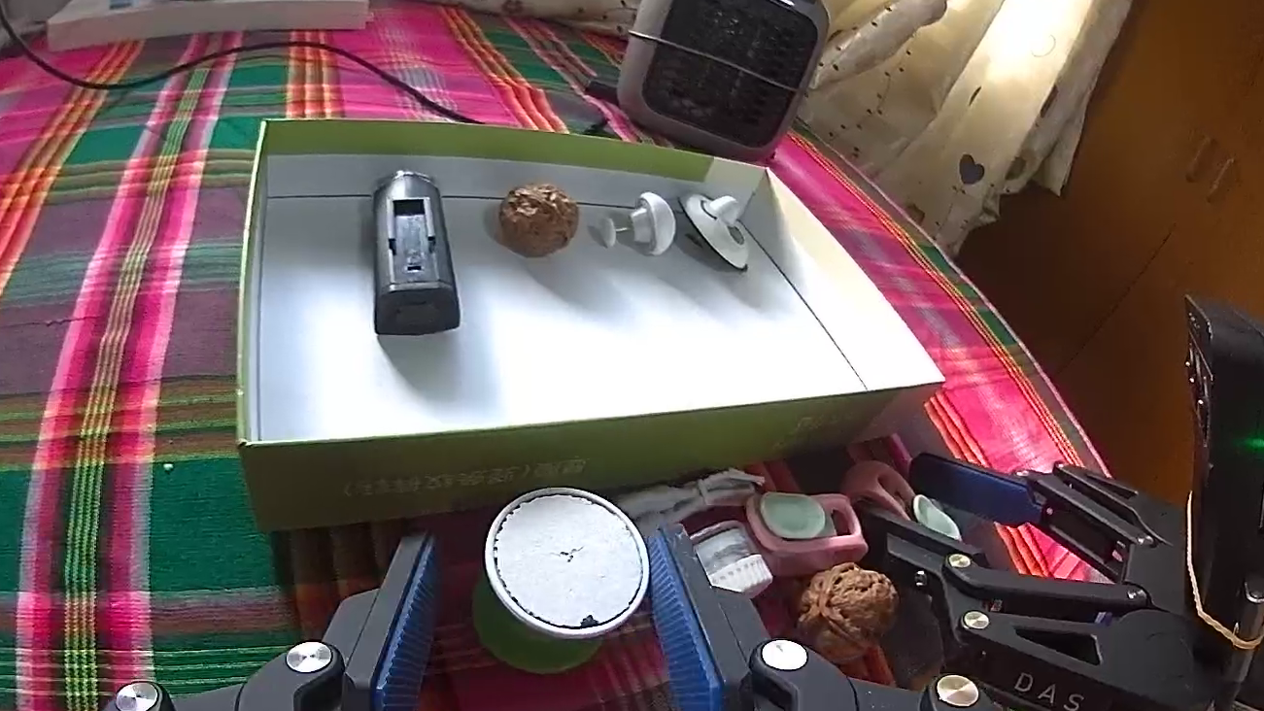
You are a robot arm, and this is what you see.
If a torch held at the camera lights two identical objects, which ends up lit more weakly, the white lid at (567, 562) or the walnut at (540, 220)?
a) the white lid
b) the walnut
b)
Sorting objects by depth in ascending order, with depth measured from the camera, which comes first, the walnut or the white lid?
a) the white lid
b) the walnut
a)
